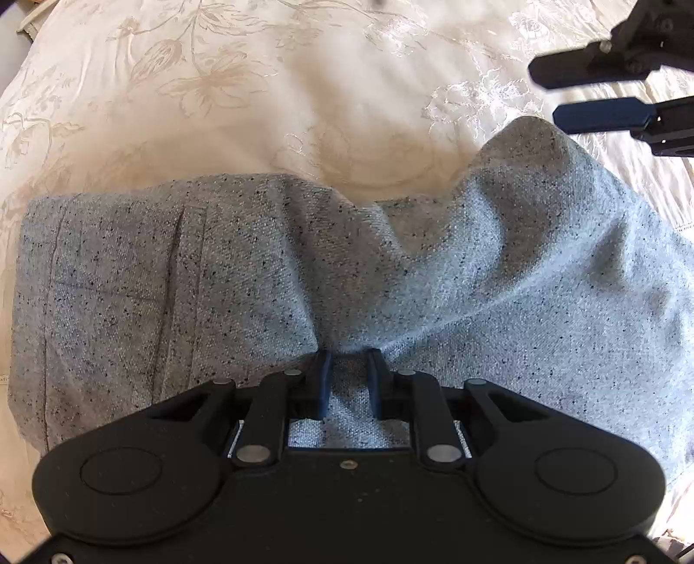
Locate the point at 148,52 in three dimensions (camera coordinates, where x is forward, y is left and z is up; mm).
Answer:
(176, 162, 190)

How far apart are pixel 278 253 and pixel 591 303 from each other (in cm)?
14.6

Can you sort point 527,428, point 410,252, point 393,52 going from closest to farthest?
point 527,428 < point 410,252 < point 393,52

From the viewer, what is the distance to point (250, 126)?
15.9 centimetres

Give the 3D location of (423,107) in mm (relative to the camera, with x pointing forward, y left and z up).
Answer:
(162, -44, 102)

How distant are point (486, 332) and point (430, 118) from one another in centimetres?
11.9

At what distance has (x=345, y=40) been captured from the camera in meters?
0.172

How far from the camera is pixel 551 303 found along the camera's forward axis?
0.415 feet

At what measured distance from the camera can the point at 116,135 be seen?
0.160 metres

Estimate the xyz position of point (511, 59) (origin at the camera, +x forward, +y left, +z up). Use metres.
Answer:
(0.175, -0.123, 0.168)

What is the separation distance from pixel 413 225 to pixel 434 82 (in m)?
0.116

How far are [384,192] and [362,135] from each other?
3.6 cm

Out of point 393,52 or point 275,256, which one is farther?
point 393,52

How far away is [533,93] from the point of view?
168 millimetres

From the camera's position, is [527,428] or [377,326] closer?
[527,428]

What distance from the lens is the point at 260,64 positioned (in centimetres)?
16.8

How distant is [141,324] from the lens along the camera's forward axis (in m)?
0.120

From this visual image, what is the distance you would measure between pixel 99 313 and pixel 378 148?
0.162 metres

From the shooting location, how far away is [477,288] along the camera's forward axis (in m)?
0.116

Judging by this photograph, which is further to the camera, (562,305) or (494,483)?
(562,305)

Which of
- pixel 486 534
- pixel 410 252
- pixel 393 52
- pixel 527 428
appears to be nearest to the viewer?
pixel 486 534

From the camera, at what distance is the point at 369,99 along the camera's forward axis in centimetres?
16.2

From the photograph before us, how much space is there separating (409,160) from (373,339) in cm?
9.3
